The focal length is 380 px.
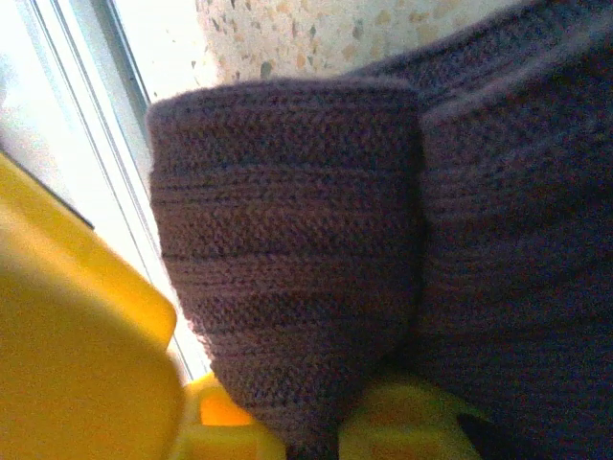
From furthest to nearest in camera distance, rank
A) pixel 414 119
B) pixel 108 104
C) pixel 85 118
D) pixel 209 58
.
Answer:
pixel 85 118, pixel 108 104, pixel 209 58, pixel 414 119

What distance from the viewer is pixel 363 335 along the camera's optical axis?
0.199ft

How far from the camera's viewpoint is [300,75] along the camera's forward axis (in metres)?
0.08

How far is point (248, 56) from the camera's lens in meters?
0.09

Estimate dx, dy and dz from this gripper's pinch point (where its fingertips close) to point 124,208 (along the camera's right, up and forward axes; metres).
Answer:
(-0.101, 0.048, 0.108)

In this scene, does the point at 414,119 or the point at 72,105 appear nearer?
the point at 414,119

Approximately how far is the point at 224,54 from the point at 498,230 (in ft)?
0.27

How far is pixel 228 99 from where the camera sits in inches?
2.08

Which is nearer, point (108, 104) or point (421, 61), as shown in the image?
point (421, 61)

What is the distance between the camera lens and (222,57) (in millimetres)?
99

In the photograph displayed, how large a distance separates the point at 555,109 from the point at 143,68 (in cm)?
13.0

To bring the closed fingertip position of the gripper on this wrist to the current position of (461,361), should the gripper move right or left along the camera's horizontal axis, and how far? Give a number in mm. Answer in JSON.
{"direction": "right", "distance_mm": 25}

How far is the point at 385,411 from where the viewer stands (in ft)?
0.22

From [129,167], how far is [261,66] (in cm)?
11.4

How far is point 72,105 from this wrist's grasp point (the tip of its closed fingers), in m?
0.20

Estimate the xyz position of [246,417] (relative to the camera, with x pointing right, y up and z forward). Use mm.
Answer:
(-10, -30, 62)

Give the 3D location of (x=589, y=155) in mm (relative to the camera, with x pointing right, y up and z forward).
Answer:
(35, 10, 46)

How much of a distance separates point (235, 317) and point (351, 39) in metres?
0.06

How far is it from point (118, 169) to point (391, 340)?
17.3cm

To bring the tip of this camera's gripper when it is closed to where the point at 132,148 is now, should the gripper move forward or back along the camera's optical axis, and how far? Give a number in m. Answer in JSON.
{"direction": "forward", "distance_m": 0.079}

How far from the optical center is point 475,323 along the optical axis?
0.198 ft

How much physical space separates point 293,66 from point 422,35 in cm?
3.1

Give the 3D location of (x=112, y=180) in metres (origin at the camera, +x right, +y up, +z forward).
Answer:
(-0.105, 0.029, 0.200)

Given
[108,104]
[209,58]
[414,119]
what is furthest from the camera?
[108,104]

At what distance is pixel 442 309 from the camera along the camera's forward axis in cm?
6.2

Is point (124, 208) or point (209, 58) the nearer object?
point (209, 58)

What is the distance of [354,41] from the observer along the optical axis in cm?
7.0
